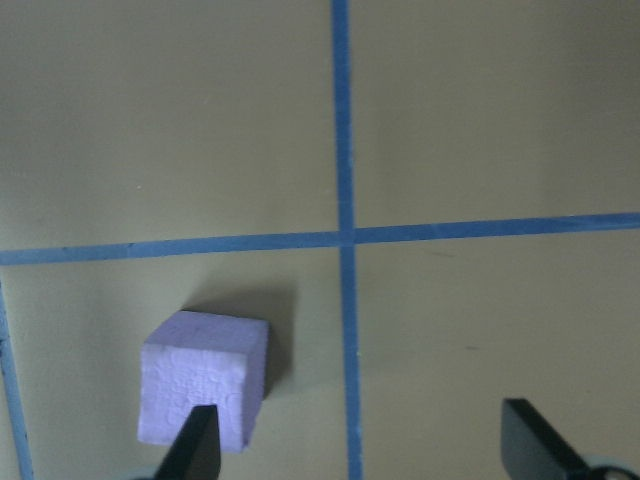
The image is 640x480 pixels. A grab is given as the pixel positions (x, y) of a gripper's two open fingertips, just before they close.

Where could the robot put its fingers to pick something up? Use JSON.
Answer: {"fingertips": [[208, 424], [225, 306]]}

